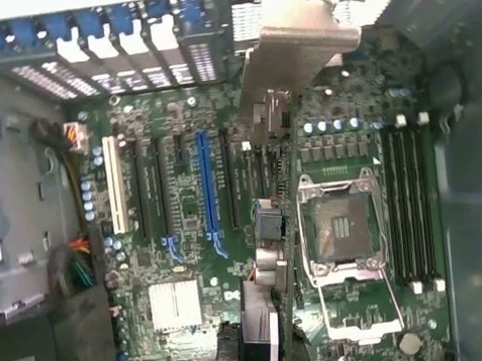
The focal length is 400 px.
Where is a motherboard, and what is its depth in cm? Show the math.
Position in the image: (171, 303)
Endpoints: (104, 239), (435, 196)
Apparent size = sqrt((435 - 104)**2 + (239 - 196)**2) = 334 px
Physical size ~ 30.3 cm
Distance from the camera = focal length * physical size / apparent size = 400 * 30.3 / 334 = 36.3 cm
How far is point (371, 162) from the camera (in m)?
0.358
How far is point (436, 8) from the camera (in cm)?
25.6
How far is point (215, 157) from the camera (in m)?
0.359
